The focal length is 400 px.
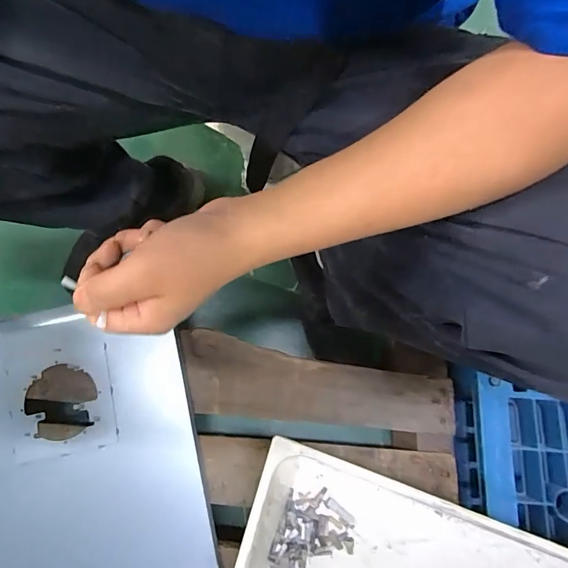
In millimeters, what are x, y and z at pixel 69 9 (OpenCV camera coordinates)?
(-187, -238, 324)

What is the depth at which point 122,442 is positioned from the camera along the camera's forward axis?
1.516ft

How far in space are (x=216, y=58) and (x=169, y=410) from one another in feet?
1.261

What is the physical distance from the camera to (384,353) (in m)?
0.652

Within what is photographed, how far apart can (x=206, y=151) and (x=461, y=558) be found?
67.6 centimetres

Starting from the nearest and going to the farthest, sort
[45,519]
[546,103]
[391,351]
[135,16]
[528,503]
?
1. [546,103]
2. [135,16]
3. [45,519]
4. [528,503]
5. [391,351]

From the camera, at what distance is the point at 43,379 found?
0.470 meters

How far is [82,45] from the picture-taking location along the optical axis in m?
0.337

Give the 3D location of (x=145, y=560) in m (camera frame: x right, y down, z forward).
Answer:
(-0.156, 0.306, 0.417)

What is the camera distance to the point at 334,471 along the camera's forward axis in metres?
0.467

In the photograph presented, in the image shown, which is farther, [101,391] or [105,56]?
[101,391]

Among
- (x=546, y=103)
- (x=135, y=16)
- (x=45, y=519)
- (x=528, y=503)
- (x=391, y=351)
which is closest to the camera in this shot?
(x=546, y=103)

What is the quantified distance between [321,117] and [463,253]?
0.177m

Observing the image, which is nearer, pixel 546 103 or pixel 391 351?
pixel 546 103

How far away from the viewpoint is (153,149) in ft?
2.304

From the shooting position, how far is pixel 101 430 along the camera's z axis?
1.523ft

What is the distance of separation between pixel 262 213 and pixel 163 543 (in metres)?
0.395

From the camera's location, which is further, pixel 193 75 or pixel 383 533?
pixel 383 533

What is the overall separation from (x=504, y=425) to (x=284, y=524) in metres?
0.273

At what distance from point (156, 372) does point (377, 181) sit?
360 millimetres

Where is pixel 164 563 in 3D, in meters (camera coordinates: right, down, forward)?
(-0.133, 0.305, 0.415)

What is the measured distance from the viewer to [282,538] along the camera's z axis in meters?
0.434

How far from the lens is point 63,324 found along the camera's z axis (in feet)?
1.586
